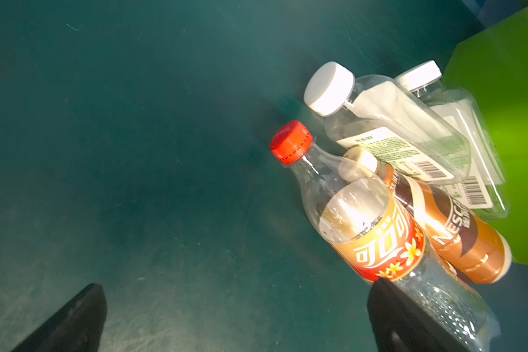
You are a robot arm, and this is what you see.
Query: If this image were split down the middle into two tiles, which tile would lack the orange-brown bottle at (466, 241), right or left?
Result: left
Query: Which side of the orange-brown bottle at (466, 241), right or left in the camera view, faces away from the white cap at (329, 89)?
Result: right
